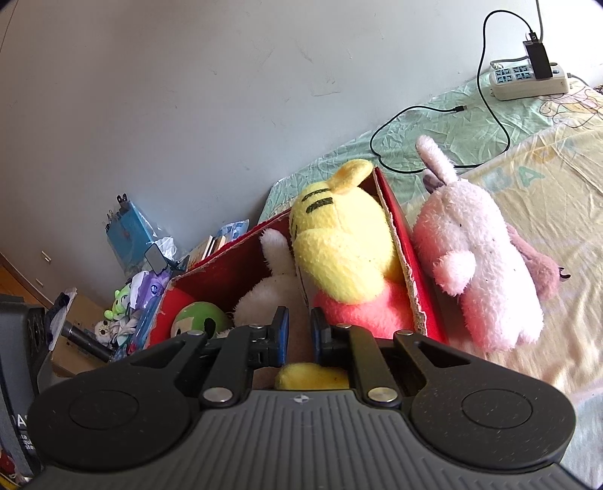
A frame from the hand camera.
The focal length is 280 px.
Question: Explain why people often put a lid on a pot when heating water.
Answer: A lid traps heat and steam, so the water boils faster and uses less energy.

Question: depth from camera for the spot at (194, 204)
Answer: 31.3 inches

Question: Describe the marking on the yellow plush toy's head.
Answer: Dark, short stripes

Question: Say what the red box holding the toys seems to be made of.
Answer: Cardboard

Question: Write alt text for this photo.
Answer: A black gripper reaches toward a red box of colorful plush toys, with a fluffy pink toy lying on the bedding beside it.

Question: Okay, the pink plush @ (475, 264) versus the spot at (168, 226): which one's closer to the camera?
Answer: the pink plush @ (475, 264)

